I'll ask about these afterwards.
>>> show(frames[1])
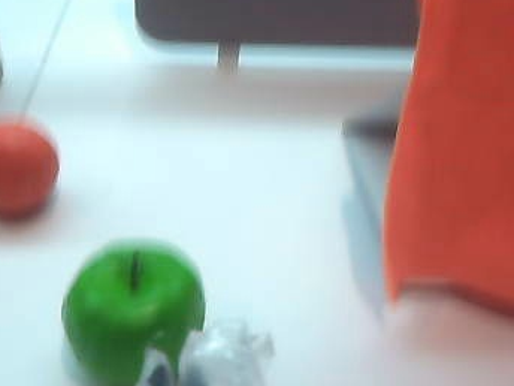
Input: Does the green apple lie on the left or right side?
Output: left
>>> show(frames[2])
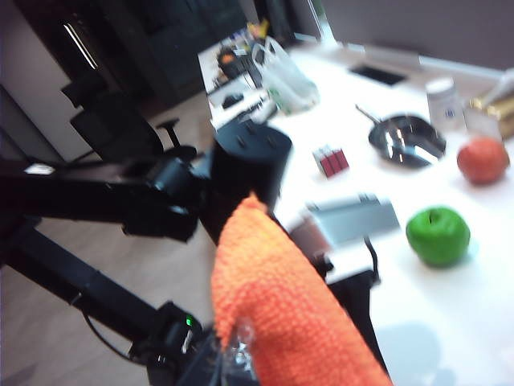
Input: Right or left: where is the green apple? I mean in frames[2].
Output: right
